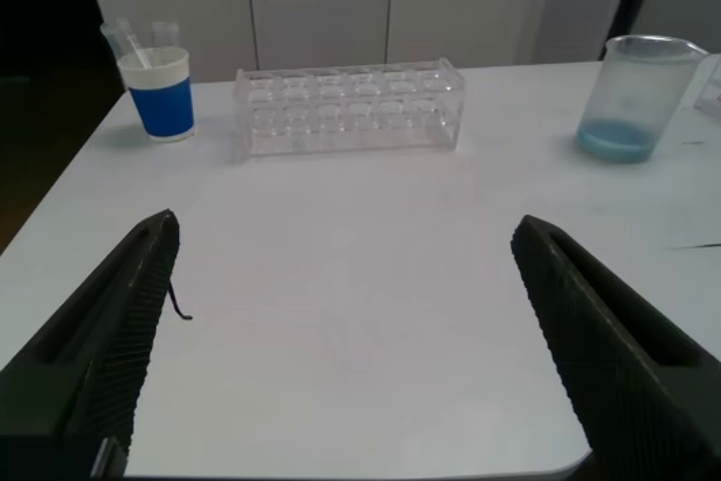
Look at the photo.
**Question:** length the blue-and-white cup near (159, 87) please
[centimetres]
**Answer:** 10.5 centimetres.

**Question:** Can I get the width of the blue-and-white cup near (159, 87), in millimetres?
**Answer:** 63 millimetres.

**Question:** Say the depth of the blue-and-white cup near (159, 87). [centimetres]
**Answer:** 47.7 centimetres.

